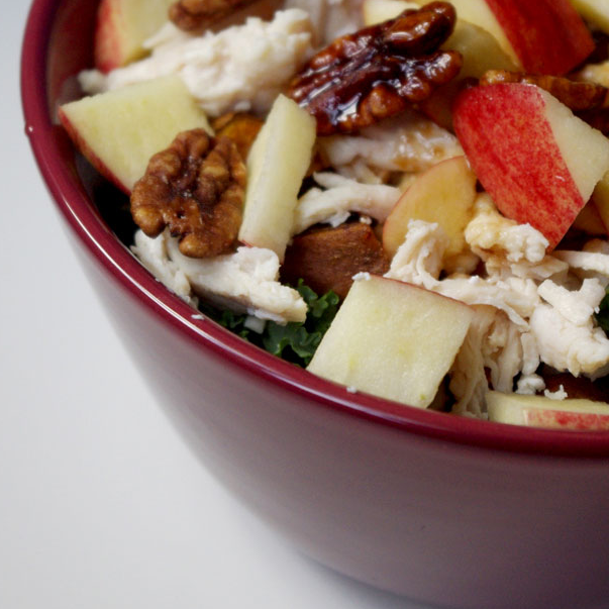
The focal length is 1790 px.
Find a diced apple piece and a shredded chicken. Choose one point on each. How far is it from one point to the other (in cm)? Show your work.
Diced apple piece: pixel (393, 339), depth ≈ 27.8 cm
Shredded chicken: pixel (227, 64), depth ≈ 32.0 cm
Difference in the image plane ≈ 5.3 cm
Depth difference = 32.0 - 27.8 = 4.2 cm
Distance = sqrt(difference in the image plane^2 + depth difference^2) = sqrt(5.3^2 + 4.2^2) = 6.8 cm
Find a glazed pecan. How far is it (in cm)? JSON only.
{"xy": [378, 71], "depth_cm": 30.6}
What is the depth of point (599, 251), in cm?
29.6
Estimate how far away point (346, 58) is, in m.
0.314
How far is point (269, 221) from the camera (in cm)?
29.6
